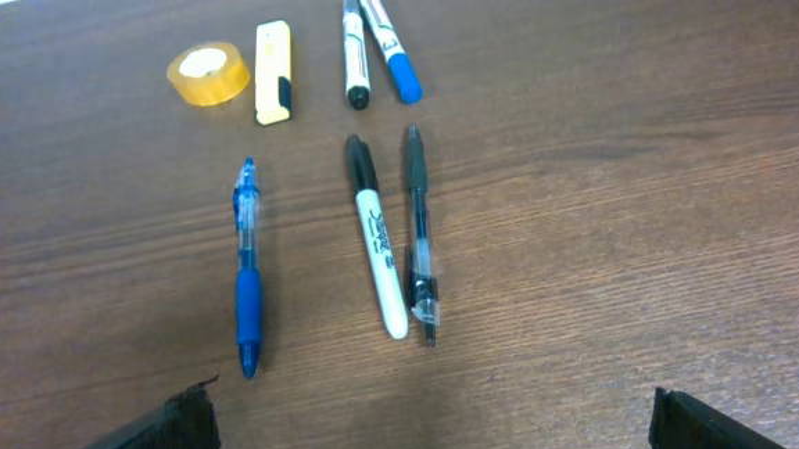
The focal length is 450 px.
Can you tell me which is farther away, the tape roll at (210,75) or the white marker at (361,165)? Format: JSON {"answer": "tape roll"}
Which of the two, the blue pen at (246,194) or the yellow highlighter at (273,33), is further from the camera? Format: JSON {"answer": "yellow highlighter"}
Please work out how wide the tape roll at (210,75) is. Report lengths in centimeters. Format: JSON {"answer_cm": 5.2}
